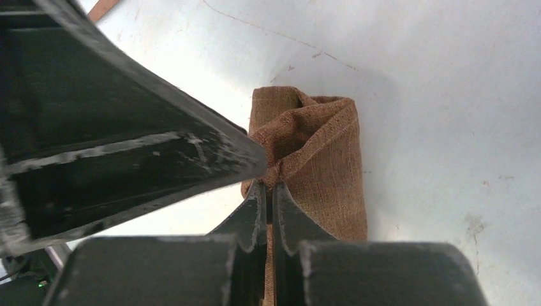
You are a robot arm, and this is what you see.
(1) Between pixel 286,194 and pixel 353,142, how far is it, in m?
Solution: 0.050 meters
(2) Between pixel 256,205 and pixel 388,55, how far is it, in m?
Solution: 0.126 meters
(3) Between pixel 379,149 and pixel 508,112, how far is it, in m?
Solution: 0.066 meters
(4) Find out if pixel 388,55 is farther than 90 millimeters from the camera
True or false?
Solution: true
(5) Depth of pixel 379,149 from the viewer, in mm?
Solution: 168 millimeters
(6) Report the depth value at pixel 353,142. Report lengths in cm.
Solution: 14.6 centimeters
